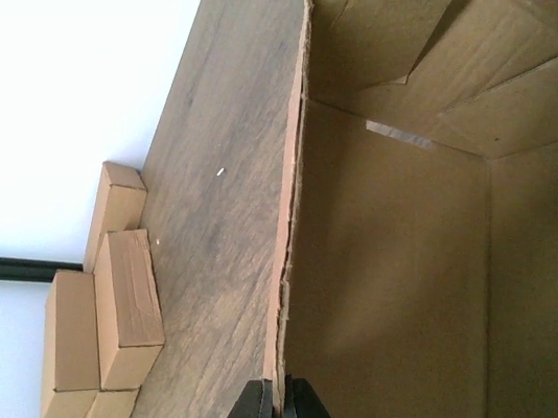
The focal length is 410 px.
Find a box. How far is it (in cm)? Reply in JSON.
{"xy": [131, 337], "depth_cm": 45.6}
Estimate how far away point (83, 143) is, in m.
0.598
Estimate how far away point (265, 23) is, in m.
0.344
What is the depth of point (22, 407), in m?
0.569
